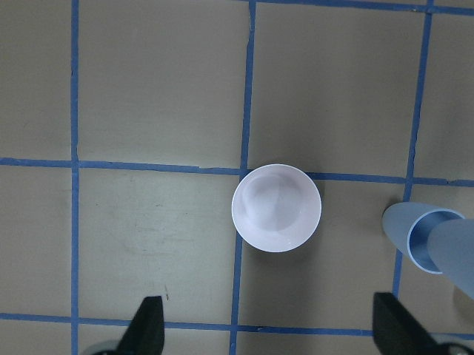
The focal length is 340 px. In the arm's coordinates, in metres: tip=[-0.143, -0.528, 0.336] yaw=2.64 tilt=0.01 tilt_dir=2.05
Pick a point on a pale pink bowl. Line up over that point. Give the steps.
Pale pink bowl: pixel (275, 206)
Spot straight below the gripper: (245, 192)
Offset right in the picture ≈ 0.043 m
Offset up in the picture ≈ -0.021 m
Picture right, in the arm's axes = (cos(yaw), sin(yaw)) = (cos(2.64), sin(2.64)) = (-0.877, 0.481)
Picture up, in the arm's axes = (-sin(yaw), cos(yaw)) = (-0.481, -0.877)
Move = offset right * picture right + offset up * picture up = 0.043 * (-0.877, 0.481) + (-0.021) * (-0.481, -0.877) = (-0.028, 0.039) m
New position = tip + move = (-0.143, -0.528) + (-0.028, 0.039) = (-0.171, -0.489) m
Length of the move = sqrt((-0.028)^2 + 0.039^2) = 0.048 m
Lined up before moving (within 0.02 m)? 0.048 >= 0.02, so no
